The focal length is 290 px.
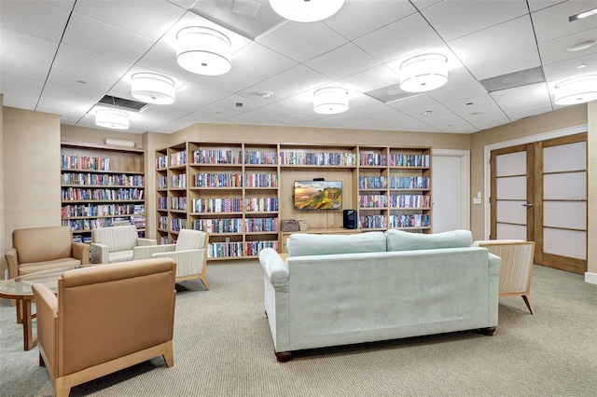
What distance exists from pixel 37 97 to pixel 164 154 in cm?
225

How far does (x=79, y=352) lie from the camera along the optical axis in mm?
1712

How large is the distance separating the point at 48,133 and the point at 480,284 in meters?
6.19

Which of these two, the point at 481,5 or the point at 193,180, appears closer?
the point at 481,5

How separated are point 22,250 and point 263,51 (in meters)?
3.90

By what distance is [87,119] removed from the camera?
517 cm

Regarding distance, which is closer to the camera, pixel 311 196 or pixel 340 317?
pixel 340 317

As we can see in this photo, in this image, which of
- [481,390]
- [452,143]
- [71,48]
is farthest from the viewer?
[452,143]

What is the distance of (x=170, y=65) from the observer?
3070mm

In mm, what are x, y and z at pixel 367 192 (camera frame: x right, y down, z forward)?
(1404, -124, 6020)

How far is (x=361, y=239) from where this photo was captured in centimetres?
239

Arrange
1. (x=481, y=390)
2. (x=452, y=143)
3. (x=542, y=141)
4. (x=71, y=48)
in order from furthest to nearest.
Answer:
1. (x=452, y=143)
2. (x=542, y=141)
3. (x=71, y=48)
4. (x=481, y=390)

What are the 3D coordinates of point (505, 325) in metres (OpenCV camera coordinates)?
(1.88, 1.16, 2.67)

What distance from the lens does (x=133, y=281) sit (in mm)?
1839

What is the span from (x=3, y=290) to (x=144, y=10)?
2.41 m

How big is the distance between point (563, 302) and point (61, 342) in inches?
182

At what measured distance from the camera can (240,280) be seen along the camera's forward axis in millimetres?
4207

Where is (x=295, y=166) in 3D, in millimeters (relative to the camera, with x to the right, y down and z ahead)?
(-61, -606, 5531)

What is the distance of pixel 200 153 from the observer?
17.1 feet

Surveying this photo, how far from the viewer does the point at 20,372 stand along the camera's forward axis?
2012mm

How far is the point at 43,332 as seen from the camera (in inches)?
73.8

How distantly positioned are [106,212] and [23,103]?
225cm

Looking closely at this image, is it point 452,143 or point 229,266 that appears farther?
point 452,143
